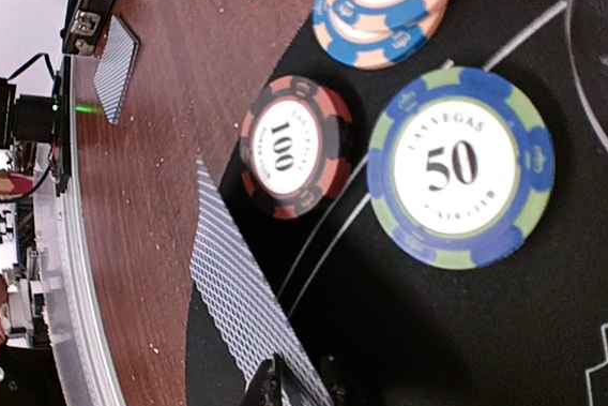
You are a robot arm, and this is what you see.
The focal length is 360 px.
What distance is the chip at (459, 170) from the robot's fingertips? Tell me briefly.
The distance separating the chip at (459, 170) from the fingertips is 2.7 inches.
